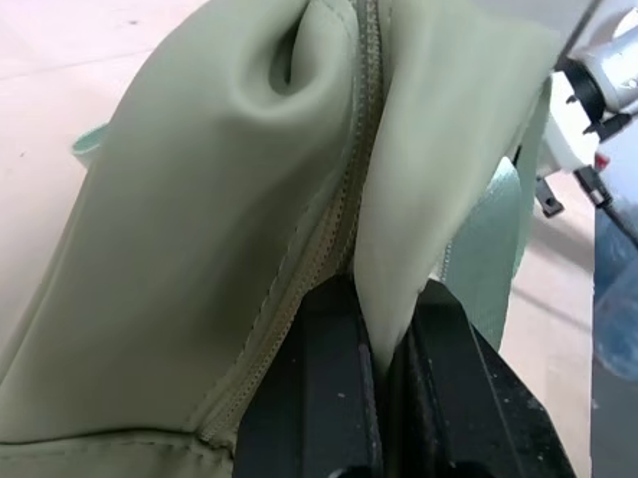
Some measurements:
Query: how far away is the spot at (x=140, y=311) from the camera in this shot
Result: 89 mm
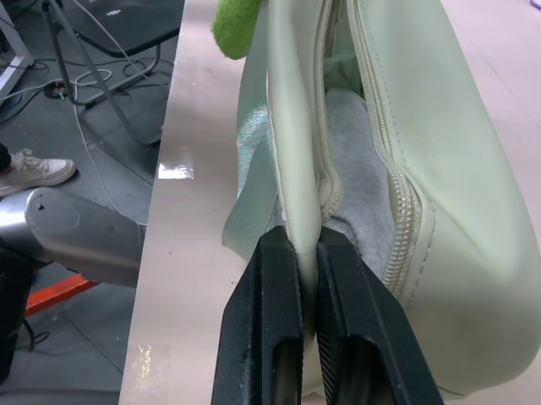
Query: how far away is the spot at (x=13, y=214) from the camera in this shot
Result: 369 mm
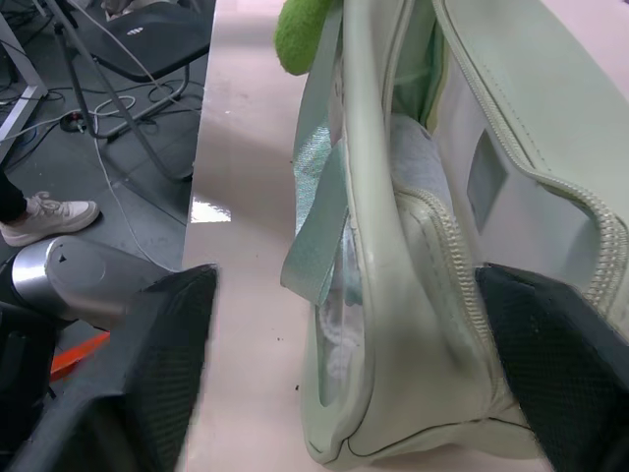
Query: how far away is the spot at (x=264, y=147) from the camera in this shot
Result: 336 mm
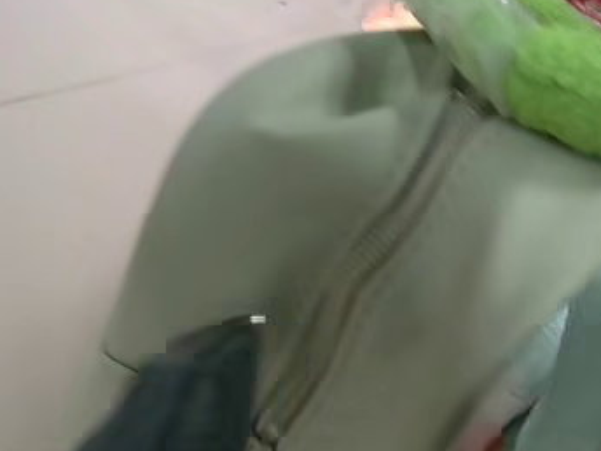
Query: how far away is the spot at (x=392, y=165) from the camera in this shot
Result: 123 mm
